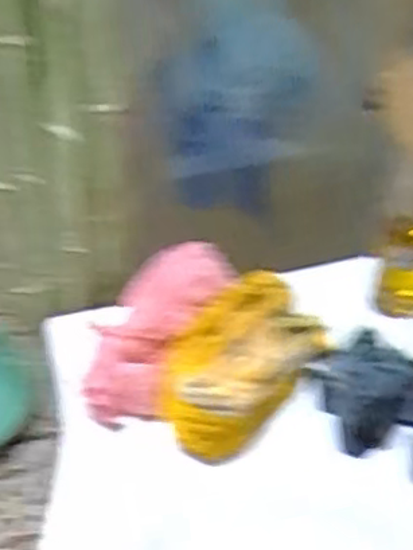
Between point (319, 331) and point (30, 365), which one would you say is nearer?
point (319, 331)

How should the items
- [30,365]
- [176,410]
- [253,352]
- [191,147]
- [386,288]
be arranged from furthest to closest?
[30,365] > [191,147] > [386,288] > [253,352] > [176,410]

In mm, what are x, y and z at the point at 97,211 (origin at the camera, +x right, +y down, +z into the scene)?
(-100, -57, 771)

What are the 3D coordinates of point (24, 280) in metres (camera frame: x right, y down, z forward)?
(-0.172, 0.006, 0.794)

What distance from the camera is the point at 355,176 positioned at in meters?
0.953

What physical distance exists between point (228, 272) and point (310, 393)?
5.42 inches

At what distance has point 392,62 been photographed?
2.135 ft

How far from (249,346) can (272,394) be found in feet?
0.177

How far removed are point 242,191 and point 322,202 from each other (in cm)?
13.1

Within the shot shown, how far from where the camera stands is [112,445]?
702 millimetres

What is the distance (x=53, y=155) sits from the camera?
69.9 centimetres

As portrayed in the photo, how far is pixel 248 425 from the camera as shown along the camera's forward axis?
66.4cm

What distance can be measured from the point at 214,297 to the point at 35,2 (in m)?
0.288

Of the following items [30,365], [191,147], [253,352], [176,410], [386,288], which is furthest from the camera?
[30,365]

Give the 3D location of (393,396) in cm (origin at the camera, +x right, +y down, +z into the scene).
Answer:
(16.5, 10.7, 72.4)

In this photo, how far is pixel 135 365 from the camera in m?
0.696

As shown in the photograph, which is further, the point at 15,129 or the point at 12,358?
the point at 12,358

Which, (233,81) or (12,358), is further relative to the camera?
(12,358)

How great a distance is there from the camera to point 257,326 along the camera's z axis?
2.437 ft

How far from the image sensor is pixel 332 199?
960 mm

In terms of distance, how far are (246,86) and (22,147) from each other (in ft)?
0.904

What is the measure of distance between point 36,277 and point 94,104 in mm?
187

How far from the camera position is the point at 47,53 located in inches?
25.13
